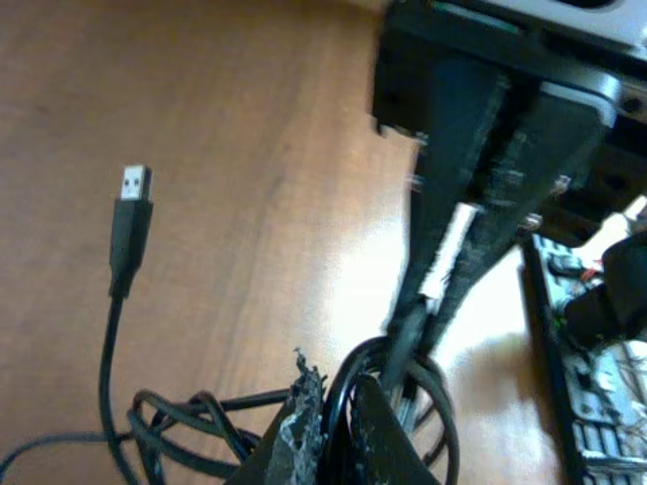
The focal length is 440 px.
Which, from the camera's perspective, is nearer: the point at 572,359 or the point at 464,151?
the point at 464,151

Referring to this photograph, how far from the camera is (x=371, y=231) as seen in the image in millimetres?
500

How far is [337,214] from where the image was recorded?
50.0 centimetres

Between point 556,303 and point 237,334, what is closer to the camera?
point 237,334

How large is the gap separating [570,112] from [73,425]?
1.229 ft

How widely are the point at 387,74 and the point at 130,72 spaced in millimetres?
484

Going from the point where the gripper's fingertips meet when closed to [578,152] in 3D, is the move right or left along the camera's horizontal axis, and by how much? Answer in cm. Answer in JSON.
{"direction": "right", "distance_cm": 6.3}

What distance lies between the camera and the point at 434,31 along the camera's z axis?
0.420 ft

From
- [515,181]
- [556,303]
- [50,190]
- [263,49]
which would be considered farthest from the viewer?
[263,49]

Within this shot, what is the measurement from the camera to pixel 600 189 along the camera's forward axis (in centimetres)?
14.6

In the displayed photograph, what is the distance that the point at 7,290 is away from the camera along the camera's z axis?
1.217 feet

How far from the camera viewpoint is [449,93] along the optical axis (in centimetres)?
12.3

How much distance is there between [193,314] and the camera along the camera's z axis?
1.307ft

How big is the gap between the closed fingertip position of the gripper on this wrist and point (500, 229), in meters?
0.06

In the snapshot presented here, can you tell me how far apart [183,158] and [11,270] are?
193 millimetres

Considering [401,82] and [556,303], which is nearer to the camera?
[401,82]

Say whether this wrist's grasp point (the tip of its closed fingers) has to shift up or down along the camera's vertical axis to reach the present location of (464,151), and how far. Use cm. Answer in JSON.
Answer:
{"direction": "up", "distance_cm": 5.9}

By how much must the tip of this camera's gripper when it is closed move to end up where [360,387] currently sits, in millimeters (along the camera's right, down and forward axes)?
(3, -6, -10)

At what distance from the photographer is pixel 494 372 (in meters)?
0.45

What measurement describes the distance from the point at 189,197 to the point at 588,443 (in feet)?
1.52

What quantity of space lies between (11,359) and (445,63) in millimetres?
379

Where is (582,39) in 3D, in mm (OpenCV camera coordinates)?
(75, -59, 121)

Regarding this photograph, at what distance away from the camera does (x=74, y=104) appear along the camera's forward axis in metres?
0.49

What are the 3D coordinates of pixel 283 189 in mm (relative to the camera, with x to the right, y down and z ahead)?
(-44, -60, 500)

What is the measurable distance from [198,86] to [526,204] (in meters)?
0.52

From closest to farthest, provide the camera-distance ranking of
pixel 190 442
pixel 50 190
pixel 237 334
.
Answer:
pixel 190 442 < pixel 237 334 < pixel 50 190

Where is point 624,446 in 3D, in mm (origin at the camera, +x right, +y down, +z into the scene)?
(298, 202, 413)
